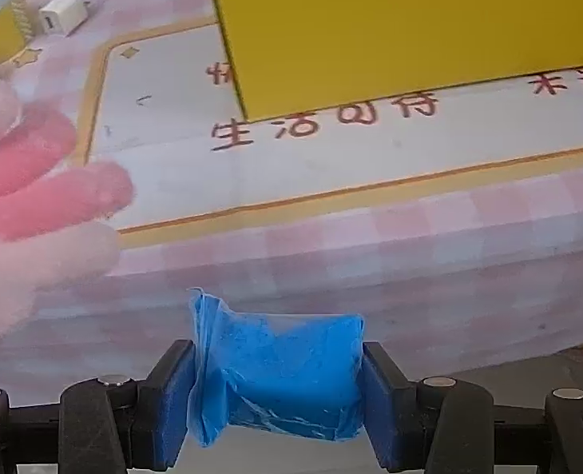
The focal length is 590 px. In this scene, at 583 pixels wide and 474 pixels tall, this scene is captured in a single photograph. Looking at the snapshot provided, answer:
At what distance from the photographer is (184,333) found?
0.31 meters

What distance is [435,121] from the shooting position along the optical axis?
32.6cm

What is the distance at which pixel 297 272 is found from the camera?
0.29m

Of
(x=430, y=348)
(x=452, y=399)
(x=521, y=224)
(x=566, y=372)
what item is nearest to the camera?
(x=452, y=399)

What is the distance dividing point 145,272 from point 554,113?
0.802 ft

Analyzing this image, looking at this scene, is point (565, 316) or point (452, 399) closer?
point (452, 399)

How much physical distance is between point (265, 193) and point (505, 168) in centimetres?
12.7

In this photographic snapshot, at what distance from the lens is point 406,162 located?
30.9cm

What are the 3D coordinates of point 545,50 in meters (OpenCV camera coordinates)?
(0.154, -0.111, 0.326)

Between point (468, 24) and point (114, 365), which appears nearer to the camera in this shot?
point (468, 24)

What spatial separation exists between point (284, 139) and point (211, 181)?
48mm

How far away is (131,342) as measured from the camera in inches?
12.53

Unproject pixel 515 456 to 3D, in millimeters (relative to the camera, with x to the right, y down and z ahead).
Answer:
(36, 35, 86)

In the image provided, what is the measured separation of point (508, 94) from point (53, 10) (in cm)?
34.2

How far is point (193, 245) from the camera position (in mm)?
291

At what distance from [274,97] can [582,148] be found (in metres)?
0.18

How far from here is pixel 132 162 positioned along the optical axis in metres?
0.33

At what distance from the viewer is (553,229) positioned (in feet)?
0.92

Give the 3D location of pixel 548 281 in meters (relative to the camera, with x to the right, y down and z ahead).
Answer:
(0.142, 0.026, 0.310)

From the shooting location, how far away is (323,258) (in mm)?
283

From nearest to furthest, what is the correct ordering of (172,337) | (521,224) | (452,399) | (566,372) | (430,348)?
(452,399) → (521,224) → (172,337) → (430,348) → (566,372)

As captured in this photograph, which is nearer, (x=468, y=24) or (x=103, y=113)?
(x=468, y=24)

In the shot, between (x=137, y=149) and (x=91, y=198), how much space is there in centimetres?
16.4
